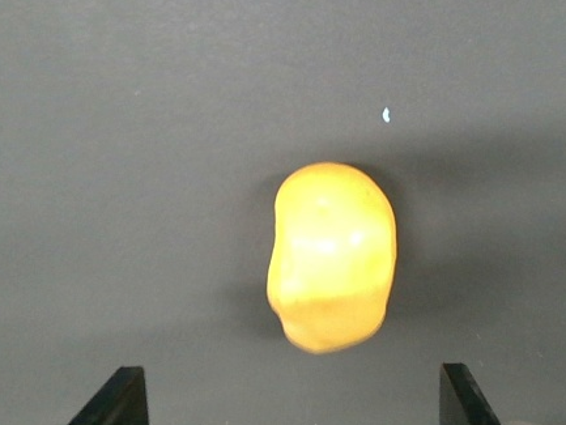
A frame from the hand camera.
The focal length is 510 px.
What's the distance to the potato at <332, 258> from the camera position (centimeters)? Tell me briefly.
The range from the camera to the potato at <332, 258> is 22.6 cm.
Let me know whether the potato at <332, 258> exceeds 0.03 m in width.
Yes.
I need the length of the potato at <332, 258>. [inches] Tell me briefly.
The actual length of the potato at <332, 258> is close to 3.6 in.
